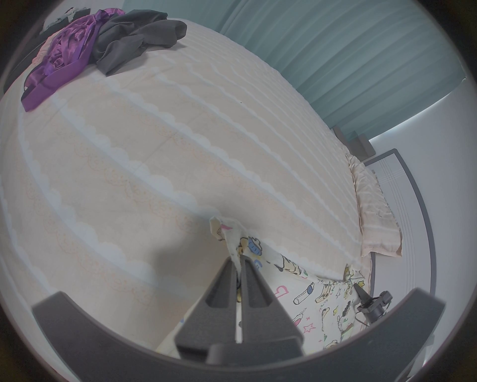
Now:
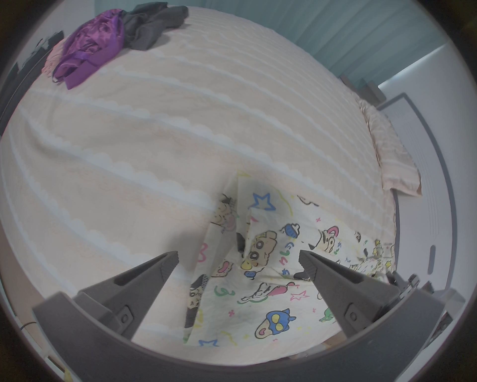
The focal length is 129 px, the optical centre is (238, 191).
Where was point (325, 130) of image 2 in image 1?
[308, 216]
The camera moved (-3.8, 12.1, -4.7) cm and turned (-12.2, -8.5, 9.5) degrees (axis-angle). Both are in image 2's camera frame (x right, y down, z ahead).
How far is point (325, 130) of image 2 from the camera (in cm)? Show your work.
Same point in image 1: (308, 216)
Lens distortion: too large to triangulate
Estimated depth ≈ 25.4 cm
